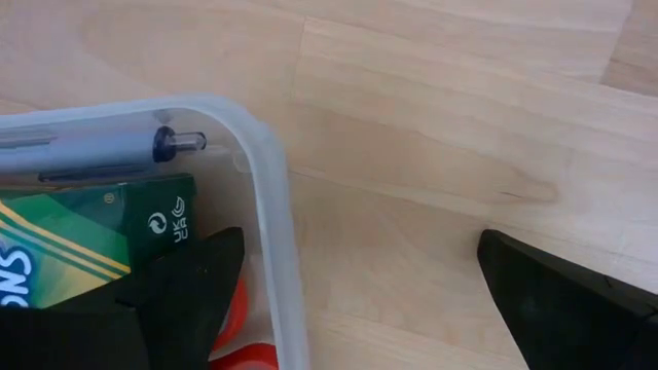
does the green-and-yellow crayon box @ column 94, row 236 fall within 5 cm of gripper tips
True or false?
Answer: False
